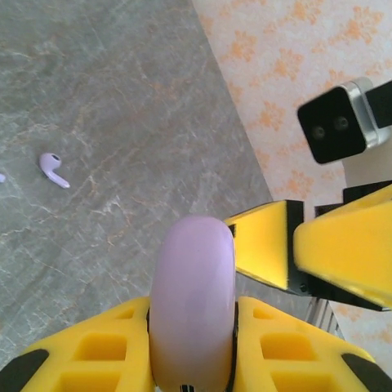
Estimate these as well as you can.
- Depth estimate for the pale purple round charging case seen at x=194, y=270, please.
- Maybe 71 millimeters.
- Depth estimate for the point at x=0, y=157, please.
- Maybe 232 millimeters.
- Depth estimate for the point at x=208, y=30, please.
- Maybe 620 millimeters.
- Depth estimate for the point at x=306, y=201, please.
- Maybe 638 millimeters.
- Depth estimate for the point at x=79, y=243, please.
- Maybe 265 millimeters.
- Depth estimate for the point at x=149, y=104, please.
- Maybe 387 millimeters.
